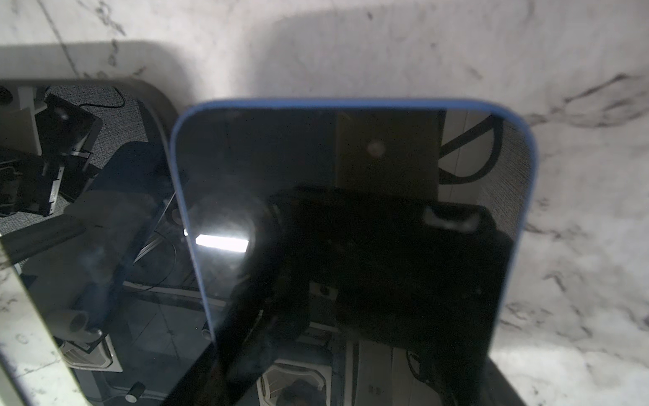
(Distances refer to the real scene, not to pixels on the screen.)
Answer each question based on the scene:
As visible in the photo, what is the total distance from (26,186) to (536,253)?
14.8cm

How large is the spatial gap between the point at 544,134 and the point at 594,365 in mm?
79

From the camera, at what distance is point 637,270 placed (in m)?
0.077

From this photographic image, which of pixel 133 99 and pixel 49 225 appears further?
pixel 49 225

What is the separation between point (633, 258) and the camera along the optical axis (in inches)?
2.97

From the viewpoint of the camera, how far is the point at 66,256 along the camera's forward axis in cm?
9.4

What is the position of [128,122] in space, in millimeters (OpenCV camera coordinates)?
(-47, -18, 69)

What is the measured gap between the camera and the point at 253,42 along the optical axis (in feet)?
0.223

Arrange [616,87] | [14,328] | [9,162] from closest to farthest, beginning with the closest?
1. [616,87]
2. [9,162]
3. [14,328]

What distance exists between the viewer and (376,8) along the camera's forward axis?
0.061 metres

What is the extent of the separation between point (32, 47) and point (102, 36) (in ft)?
0.073

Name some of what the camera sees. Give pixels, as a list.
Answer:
- blue-edged phone (351, 194)

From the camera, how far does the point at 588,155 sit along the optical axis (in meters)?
0.067

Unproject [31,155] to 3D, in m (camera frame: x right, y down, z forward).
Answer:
(-0.081, -0.012, 0.080)

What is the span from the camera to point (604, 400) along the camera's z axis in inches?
3.82

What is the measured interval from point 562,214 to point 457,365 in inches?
1.83

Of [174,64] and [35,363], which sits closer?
[174,64]

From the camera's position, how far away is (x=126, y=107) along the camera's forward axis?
6.8 centimetres
